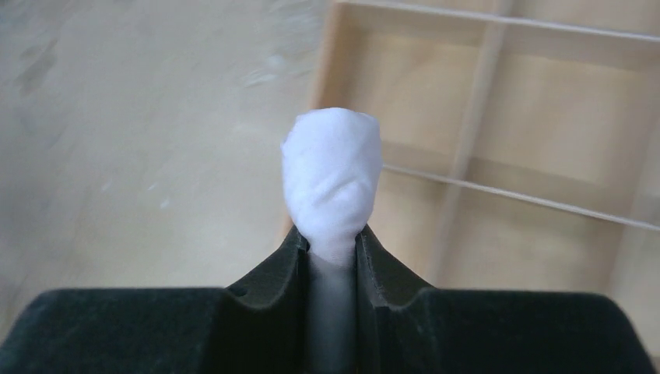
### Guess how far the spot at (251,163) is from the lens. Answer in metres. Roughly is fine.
Approximately 0.31 m.

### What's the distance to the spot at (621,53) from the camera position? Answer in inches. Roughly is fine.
Close to 9 in.

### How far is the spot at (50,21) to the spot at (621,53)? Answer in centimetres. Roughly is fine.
Just about 52 cm.

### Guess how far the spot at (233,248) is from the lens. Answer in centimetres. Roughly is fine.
Maybe 32 cm.

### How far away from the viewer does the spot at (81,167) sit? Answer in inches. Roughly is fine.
Approximately 14 in.

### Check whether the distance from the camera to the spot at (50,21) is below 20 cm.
no

